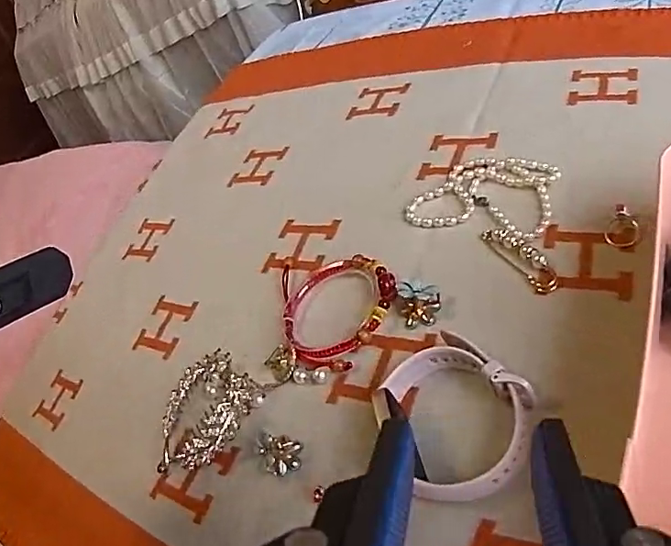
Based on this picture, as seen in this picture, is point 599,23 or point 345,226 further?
point 599,23

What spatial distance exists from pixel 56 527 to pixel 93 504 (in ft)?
0.13

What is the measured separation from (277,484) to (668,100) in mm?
306

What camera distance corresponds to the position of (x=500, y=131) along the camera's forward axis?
0.33 m

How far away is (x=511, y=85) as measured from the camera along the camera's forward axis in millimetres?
361

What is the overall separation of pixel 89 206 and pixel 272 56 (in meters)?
0.51

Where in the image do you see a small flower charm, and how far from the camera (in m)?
(419,305), 0.266 m

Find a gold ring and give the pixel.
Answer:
(622, 231)

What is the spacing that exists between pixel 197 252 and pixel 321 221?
0.10m

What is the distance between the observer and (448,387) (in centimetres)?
23.6

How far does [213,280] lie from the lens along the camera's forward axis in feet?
1.21

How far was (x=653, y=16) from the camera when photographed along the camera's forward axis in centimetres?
34.7

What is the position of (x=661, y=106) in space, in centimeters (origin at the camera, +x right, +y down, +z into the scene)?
(18.9, -10.3, 28.3)

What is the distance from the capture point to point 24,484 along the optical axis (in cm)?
34.1

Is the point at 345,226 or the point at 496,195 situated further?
the point at 345,226

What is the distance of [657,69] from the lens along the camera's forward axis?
0.31 metres

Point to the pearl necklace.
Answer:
(483,195)

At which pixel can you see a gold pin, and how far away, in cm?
(520, 259), 26.2 cm

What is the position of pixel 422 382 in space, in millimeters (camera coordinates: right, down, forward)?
(38, 49, 244)

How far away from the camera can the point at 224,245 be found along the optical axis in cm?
38.9

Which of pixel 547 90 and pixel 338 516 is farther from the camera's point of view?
pixel 547 90

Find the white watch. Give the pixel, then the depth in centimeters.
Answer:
[469, 419], 22.1 centimeters
